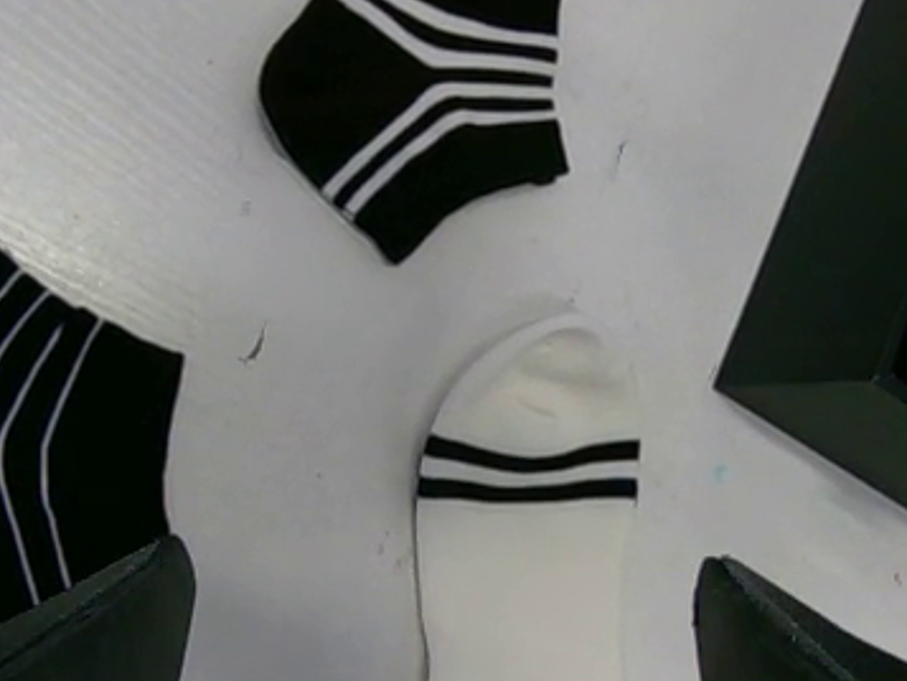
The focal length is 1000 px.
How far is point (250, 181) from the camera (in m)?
0.288
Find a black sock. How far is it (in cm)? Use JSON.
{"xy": [410, 82], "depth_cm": 30.3}
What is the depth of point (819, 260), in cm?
34.2
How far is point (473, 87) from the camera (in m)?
0.312
